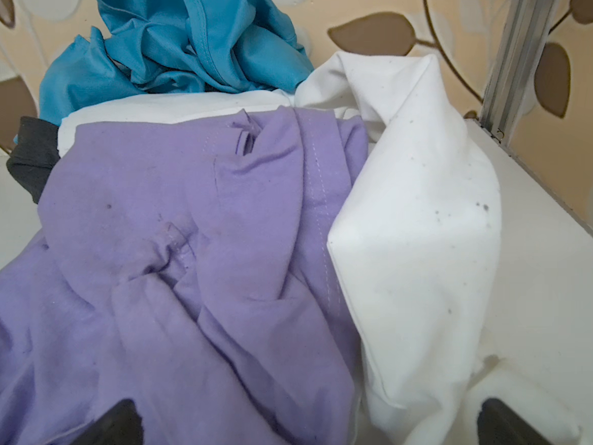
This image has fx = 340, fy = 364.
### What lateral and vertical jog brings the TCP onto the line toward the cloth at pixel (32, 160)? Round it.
In the wrist camera view, aligning the jaws with the cloth at pixel (32, 160) takes a move of 21 centimetres to the left and 1 centimetre up.

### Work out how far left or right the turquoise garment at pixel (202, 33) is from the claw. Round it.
The lateral shift required before the jaws line up with the turquoise garment at pixel (202, 33) is 8 centimetres to the left.

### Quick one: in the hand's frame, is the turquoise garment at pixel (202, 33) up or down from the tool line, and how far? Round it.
On the wrist cam picture, the turquoise garment at pixel (202, 33) is away from where the fingers aim, vertically, by 9 centimetres up.

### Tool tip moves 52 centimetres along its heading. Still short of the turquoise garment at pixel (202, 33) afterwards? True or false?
false

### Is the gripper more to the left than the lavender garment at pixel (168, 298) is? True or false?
false

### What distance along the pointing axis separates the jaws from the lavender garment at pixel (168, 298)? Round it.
Ignoring sideways offset, the lavender garment at pixel (168, 298) is ahead of the fingertips along the gripper's pointing direction by 6 centimetres.

